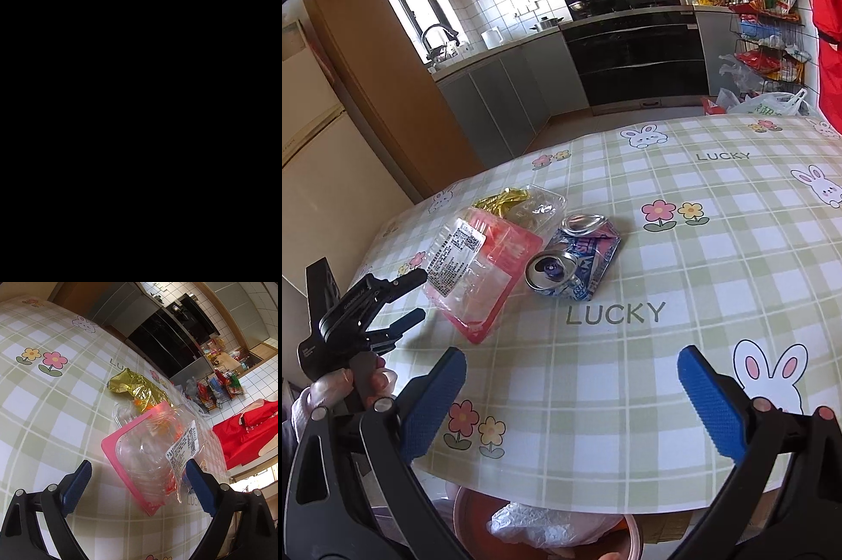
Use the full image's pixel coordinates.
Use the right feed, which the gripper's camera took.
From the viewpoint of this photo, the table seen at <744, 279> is 21 cm away.
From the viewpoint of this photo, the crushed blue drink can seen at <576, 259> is 27 cm away.
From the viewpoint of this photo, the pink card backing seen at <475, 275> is 27 cm away.
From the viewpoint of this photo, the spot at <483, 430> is 22 cm away.
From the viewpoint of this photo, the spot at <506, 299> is 29 cm away.
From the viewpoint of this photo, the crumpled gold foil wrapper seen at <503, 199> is 36 cm away.
